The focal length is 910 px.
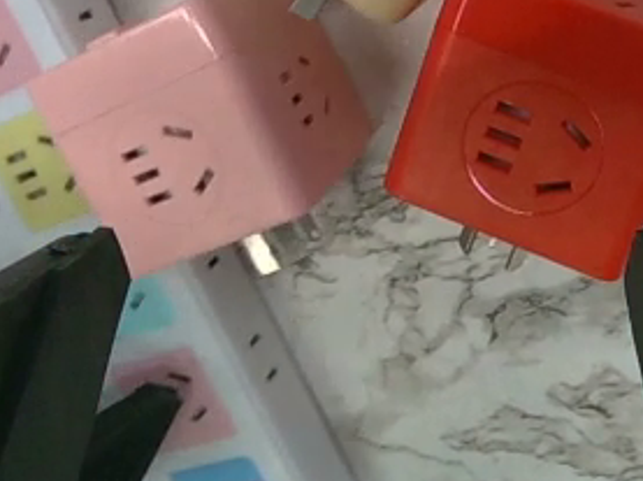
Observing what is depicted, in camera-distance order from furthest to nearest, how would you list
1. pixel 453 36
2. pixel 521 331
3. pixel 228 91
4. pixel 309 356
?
1. pixel 309 356
2. pixel 521 331
3. pixel 228 91
4. pixel 453 36

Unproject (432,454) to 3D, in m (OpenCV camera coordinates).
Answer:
(0.039, 0.072, 0.317)

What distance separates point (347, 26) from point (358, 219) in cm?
6.2

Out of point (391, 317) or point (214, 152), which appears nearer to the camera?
point (214, 152)

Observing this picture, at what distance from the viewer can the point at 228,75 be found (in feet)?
0.69

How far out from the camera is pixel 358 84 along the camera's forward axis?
0.878ft

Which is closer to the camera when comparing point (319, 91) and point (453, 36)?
point (453, 36)

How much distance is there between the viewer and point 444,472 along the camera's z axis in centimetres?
31.9

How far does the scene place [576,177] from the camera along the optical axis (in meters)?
0.20

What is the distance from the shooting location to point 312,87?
0.24 metres

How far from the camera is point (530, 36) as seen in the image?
0.18 m

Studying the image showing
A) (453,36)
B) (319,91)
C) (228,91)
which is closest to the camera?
(453,36)

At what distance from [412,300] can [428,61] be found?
0.370 feet

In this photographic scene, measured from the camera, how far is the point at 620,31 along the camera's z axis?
0.587ft

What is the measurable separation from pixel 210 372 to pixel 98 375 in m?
0.14

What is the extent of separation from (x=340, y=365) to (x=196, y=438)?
0.05 m

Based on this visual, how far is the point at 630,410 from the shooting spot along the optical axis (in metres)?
0.28

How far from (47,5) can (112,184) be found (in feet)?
0.20

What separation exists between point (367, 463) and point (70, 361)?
208 mm

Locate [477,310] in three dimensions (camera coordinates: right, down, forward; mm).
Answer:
(49, 22, 287)

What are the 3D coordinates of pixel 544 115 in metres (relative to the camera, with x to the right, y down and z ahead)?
(0.048, -0.027, 0.192)

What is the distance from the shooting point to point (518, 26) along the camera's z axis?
7.30 inches

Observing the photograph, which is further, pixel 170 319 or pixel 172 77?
pixel 170 319
